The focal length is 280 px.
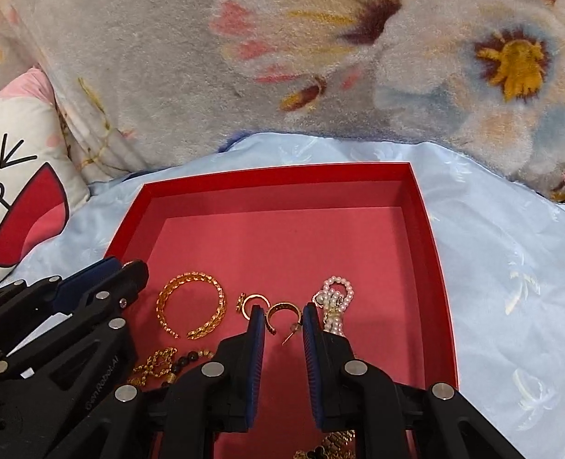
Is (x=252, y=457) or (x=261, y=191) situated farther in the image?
(x=261, y=191)

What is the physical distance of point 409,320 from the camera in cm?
17.3

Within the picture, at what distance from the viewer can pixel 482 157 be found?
0.726ft

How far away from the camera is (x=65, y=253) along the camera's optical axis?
284mm

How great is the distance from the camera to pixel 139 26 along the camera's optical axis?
214 millimetres

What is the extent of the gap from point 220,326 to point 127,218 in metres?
0.13

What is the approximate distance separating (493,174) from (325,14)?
200 millimetres

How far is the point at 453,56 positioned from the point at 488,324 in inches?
8.07

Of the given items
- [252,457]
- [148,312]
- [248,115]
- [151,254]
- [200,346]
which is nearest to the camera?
[252,457]

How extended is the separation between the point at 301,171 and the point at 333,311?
0.11 m

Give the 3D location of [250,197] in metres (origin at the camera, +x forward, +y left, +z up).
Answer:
(0.255, 0.029, 0.029)

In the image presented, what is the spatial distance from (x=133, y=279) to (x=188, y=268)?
3.82 inches

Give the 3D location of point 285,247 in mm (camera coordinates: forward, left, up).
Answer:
(234, -2, -15)

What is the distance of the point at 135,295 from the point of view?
0.440ft

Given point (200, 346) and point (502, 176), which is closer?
point (200, 346)

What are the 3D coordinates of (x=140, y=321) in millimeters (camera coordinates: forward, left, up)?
(210, 120, -76)

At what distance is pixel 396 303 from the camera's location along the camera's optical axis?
18.3 centimetres

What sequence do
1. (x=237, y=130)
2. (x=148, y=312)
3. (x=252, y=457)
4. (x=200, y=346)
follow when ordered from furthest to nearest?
1. (x=237, y=130)
2. (x=148, y=312)
3. (x=200, y=346)
4. (x=252, y=457)

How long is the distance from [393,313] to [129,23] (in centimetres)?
36.7

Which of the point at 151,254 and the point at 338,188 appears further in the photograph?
the point at 151,254

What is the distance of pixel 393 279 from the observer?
0.640ft

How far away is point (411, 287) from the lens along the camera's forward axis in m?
0.19

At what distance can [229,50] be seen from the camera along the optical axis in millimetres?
226
